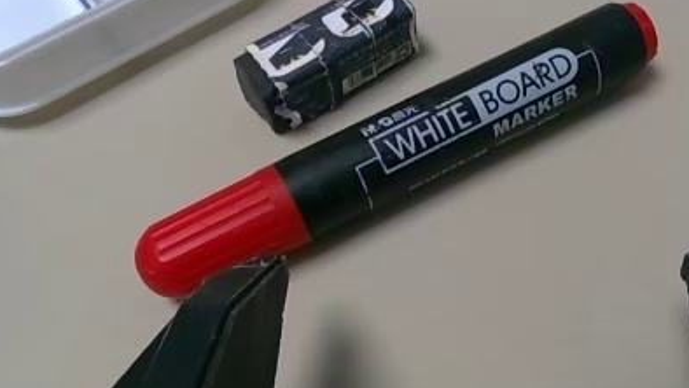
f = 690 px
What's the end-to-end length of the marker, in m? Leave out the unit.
0.124

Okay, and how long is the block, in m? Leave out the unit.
0.044

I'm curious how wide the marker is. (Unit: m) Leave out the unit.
0.018

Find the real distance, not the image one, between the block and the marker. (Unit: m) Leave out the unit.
0.035

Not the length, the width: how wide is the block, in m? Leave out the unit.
0.021

